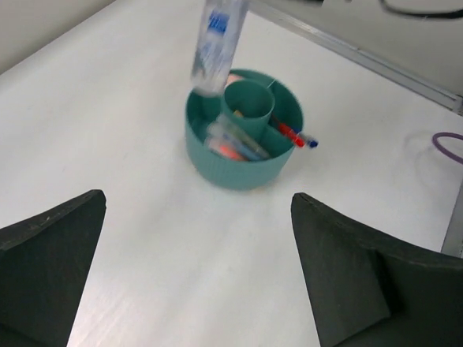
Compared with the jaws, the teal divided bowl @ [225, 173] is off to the right.
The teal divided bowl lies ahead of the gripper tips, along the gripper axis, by 0.149 metres.
